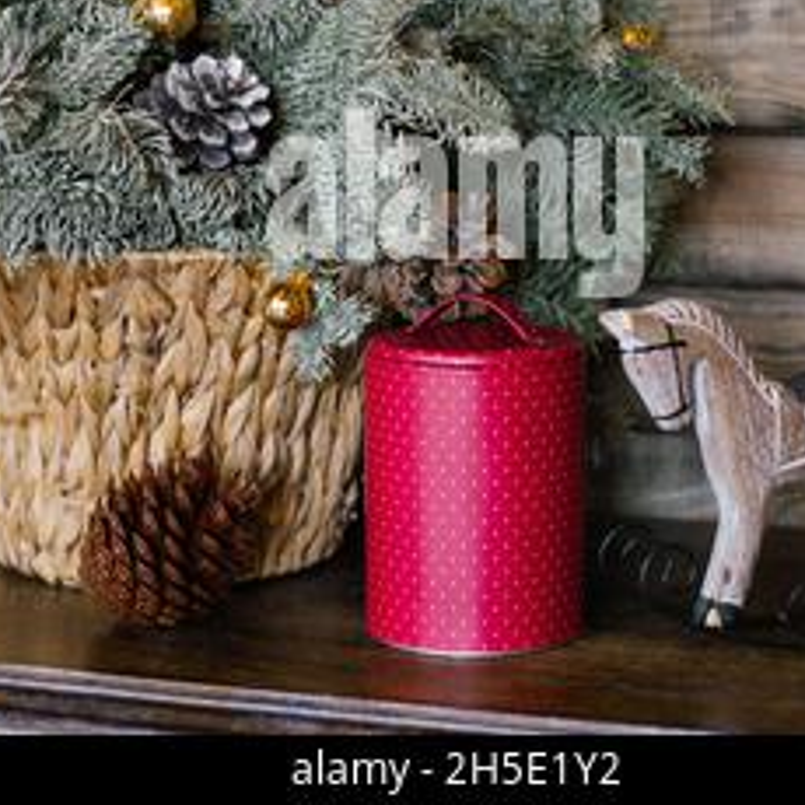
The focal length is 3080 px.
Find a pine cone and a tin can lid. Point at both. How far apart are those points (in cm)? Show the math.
Pine cone: pixel (169, 544), depth ≈ 182.9 cm
Tin can lid: pixel (474, 337), depth ≈ 184.2 cm
Difference in the image plane ≈ 21.8 cm
Depth difference = 184.2 − 182.9 = 1.3 cm
Straight-line distance = √(difference in the image plane² + depth difference²) = √(21.8² + 1.3²) = 21.8 cm
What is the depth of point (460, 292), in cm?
184.6
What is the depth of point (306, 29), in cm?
188.6
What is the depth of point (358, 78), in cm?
183.3
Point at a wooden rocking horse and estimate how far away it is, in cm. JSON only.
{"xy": [775, 421], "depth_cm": 186.6}
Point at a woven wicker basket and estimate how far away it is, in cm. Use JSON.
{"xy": [138, 400], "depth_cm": 190.2}
